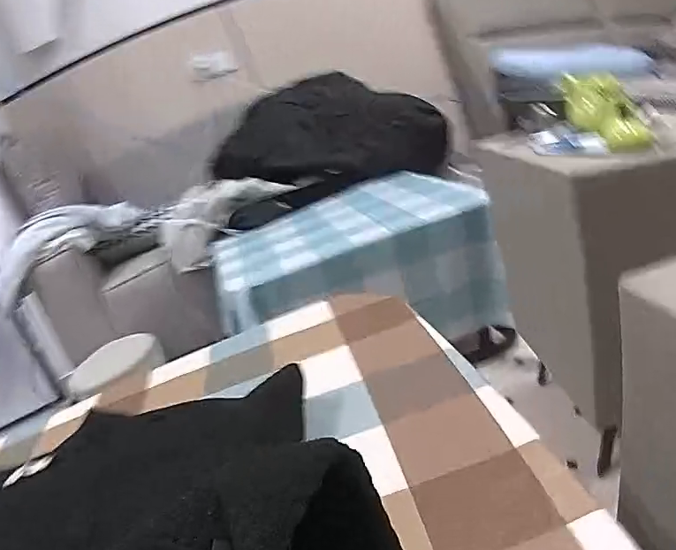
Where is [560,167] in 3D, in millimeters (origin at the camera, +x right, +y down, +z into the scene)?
(289, -153, 663)

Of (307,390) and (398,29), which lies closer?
(307,390)

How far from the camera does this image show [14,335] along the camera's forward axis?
1876mm

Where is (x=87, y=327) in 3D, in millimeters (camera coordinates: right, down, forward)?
(-840, 152, 1707)

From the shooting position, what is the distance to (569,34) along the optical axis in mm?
2454

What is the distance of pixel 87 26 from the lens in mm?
2225

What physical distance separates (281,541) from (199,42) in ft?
8.271

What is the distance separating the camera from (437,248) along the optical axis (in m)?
1.135

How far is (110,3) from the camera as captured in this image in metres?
2.225

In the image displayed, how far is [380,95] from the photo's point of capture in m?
1.796

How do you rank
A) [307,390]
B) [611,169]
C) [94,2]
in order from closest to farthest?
[307,390] < [611,169] < [94,2]

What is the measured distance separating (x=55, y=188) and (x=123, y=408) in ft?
6.100

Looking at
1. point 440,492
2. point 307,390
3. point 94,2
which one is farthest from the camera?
point 94,2

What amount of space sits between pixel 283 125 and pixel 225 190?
308 millimetres

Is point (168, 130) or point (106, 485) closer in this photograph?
point (106, 485)

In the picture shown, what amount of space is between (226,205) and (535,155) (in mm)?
1080

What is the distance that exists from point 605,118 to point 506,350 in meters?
0.677

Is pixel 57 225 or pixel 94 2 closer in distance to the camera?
pixel 57 225

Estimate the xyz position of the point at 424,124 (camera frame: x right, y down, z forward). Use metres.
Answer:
(0.288, -0.497, 1.719)

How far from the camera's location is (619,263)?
66.3cm

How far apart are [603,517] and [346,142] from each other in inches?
62.19

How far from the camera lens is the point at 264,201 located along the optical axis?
1636 millimetres

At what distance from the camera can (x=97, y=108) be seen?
222.8 centimetres
